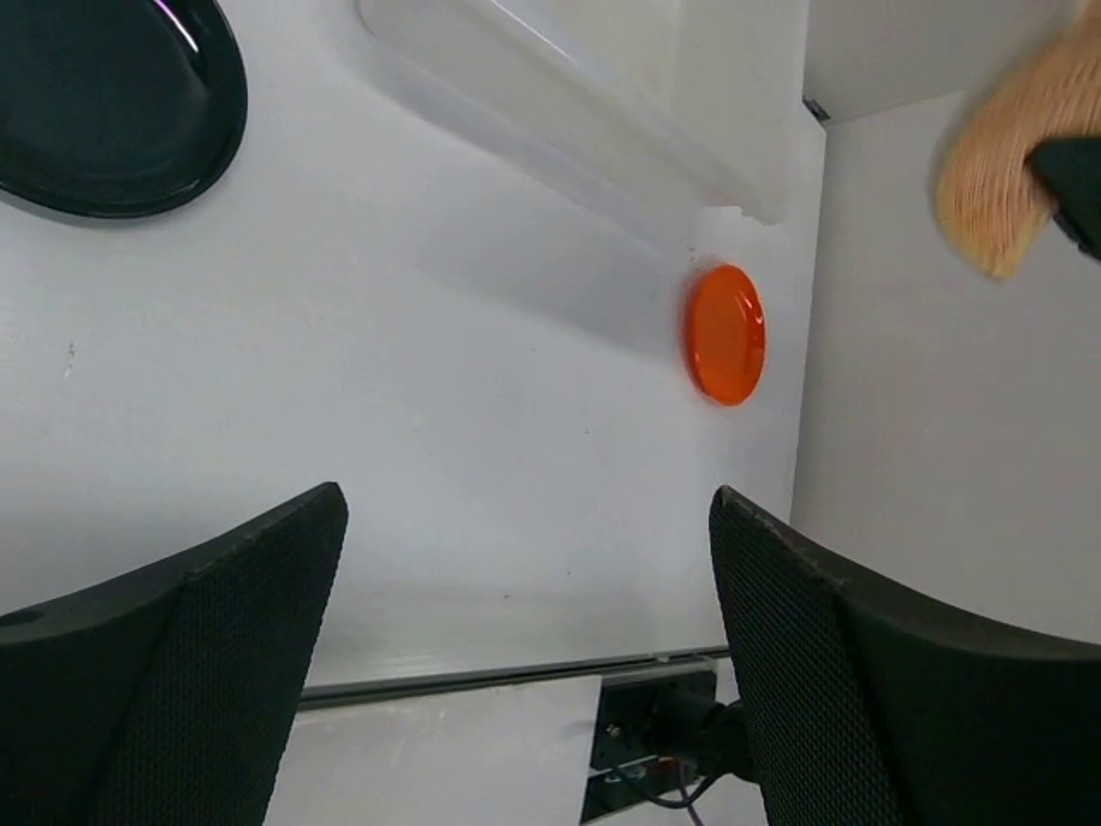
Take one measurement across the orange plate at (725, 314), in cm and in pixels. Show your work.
True size ≈ 14.8 cm
Opposite edges: (725, 265), (725, 405)
Size in pixels = 405 - 265 = 140 px
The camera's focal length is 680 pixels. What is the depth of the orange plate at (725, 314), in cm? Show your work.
Distance = focal length * true size / size in pixels = 680 * 14.8 / 140 = 71.9 cm
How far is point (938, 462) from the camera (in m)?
0.794
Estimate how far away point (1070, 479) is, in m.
0.702
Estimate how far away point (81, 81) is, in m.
0.308
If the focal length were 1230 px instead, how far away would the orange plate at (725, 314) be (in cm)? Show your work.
Distance = focal length * true size / size in pixels = 1230 * 14.8 / 140 = 130.0 cm
